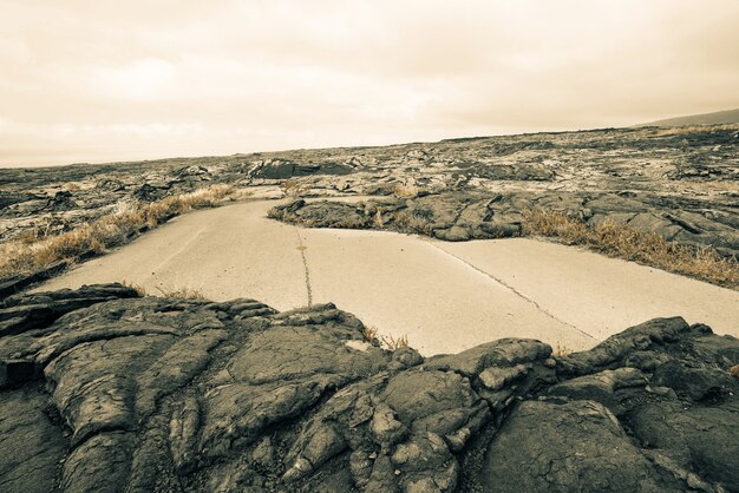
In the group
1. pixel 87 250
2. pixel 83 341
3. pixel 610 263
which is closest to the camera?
pixel 83 341

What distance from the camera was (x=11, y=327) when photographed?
3.46 metres

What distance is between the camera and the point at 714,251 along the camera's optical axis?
595 centimetres

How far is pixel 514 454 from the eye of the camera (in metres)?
1.93

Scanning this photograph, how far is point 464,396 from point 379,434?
619 millimetres

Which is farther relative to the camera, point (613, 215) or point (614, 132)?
point (614, 132)

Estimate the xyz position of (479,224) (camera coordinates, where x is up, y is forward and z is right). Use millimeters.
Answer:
(500, 8172, 2525)

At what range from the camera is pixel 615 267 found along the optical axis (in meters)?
5.99

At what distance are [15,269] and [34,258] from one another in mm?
370

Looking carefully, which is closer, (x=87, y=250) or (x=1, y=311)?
(x=1, y=311)

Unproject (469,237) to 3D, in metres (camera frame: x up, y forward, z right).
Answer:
(0.19, 7.79, 2.18)

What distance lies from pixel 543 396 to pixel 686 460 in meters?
0.73

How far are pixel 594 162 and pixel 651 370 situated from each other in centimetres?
2470

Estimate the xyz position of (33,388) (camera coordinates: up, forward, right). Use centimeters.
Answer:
(-108, 270, -254)

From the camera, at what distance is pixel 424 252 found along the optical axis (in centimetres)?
698

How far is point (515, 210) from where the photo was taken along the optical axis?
902cm

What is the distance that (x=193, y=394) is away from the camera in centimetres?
255

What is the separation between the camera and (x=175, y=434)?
2.14 metres

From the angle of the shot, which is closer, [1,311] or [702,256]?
[1,311]

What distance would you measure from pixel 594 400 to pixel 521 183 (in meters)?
16.4

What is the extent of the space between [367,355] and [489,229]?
585cm

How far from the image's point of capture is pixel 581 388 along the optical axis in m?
2.33

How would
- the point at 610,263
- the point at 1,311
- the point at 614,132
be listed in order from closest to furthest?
the point at 1,311 → the point at 610,263 → the point at 614,132
